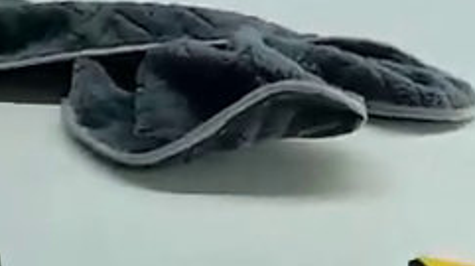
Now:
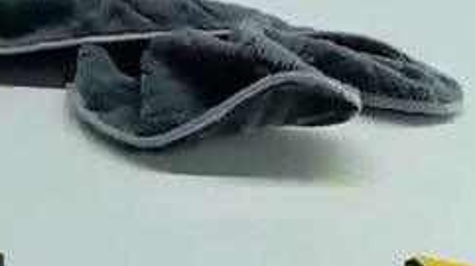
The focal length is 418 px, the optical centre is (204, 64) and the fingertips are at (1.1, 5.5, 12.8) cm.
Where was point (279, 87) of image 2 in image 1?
[277, 97]
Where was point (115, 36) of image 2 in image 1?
[110, 49]
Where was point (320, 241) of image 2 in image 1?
[323, 258]
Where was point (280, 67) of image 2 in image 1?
[278, 76]
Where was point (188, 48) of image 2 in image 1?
[183, 58]
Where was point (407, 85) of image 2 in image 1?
[416, 91]
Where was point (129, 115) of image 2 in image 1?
[122, 131]
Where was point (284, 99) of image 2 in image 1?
[283, 110]
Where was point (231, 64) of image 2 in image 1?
[227, 73]
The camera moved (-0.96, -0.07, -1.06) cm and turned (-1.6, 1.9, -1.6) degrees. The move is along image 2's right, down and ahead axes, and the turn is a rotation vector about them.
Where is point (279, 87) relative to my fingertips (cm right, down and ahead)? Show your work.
In image 1: (277, 97)
Lens distortion: small
Without the rotation = (277, 97) rotated by (1.6, -1.9, 1.6) degrees = (262, 87)
Disparity in x = 262 - 279 = -17 px
Pixels from centre = 262 - 204 = 58 px
Depth = (focal length * move right - pixels from centre * move ahead) / disparity = (418 * (-0.96) - 58 * (-1.06)) / (-17) = (-401.28 - (-61.48)) / (-17) = -339.8 / (-17) = 20.0 cm
Right of the camera = (x - centre x) * depth / focal length = (279 - 204) * 20.0 / 418 = 3.6 cm
Down from the camera = (y - centre y) * depth / focal length = (87 - 64) * 20.0 / 418 = 1.1 cm
Offset = (right, down, depth) - fingertips = (3.6, 1.1, 20.0) - (1.1, 5.5, 12.8) = (2.5, -4.4, 7.2) cm
Would the fingertips close on that exact spot? no
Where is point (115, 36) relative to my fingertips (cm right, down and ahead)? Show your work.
In image 1: (110, 49)
Lens distortion: small
Without the rotation = (110, 49) rotated by (1.6, -1.9, 1.6) degrees = (96, 34)
Disparity in x = 96 - 115 = -19 px
Pixels from centre = 96 - 204 = -108 px
Depth = (focal length * move right - pixels from centre * move ahead) / disparity = (418 * (-0.96) - (-108) * (-1.06)) / (-19) = (-401.28 - 114.48) / (-19) = -515.76 / (-19) = 27.1 cm
Right of the camera = (x - centre x) * depth / focal length = (115 - 204) * 27.1 / 418 = -5.8 cm
Down from the camera = (y - centre y) * depth / focal length = (36 - 64) * 27.1 / 418 = -1.8 cm
Offset = (right, down, depth) - fingertips = (-5.8, -1.8, 27.1) - (1.1, 5.5, 12.8) = (-6.9, -7.3, 14.3) cm
Would the fingertips close on that exact spot? no
